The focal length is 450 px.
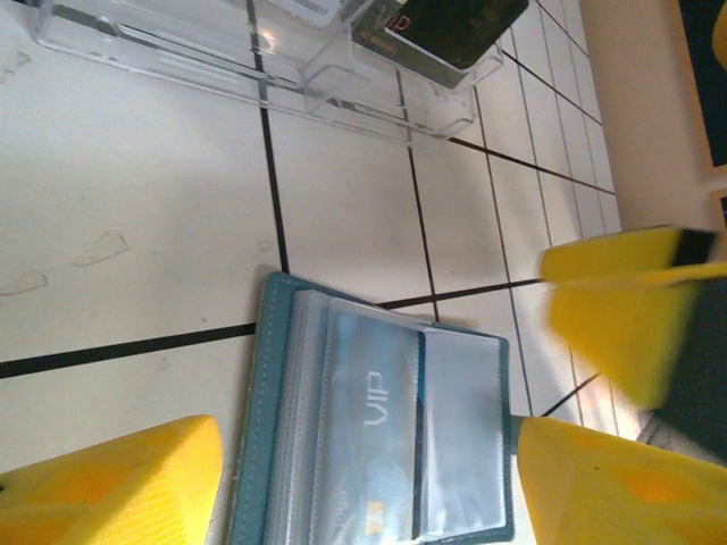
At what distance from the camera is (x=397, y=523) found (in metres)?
0.176

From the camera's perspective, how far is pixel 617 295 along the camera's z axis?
121mm

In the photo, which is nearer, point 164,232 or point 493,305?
point 164,232

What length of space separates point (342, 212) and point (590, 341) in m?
0.116

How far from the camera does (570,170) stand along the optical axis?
1.569ft

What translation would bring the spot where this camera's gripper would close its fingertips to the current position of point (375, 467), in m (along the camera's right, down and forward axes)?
(0.004, 0.041, 0.081)

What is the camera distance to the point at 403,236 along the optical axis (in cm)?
23.6

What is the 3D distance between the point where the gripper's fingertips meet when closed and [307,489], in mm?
73

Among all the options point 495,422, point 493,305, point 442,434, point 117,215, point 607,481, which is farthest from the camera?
point 493,305

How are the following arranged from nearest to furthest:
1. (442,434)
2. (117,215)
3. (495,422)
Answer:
(117,215), (442,434), (495,422)

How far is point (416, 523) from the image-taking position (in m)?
0.183

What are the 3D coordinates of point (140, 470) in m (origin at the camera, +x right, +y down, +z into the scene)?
(-0.034, 0.030, 0.069)

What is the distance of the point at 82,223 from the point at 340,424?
0.108 meters

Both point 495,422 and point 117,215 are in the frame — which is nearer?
point 117,215

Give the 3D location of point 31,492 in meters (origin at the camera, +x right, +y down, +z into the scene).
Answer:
(-0.047, 0.031, 0.063)

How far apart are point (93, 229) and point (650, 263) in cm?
22.4

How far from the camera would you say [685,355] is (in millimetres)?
109

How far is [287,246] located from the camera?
17.8 centimetres

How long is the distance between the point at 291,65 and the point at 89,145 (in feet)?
0.313

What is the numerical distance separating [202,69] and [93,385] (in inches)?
4.41

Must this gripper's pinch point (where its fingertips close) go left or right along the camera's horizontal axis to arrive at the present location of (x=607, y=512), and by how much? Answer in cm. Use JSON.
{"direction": "right", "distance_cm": 3.3}

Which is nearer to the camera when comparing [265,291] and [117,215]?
[117,215]

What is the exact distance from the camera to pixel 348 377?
17.4cm

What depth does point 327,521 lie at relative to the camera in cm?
15.5

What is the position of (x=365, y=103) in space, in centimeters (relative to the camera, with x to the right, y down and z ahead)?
(0.2, -8.7, 22.7)

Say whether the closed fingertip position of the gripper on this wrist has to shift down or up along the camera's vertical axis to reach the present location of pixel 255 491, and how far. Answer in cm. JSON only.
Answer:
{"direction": "down", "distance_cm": 3.4}
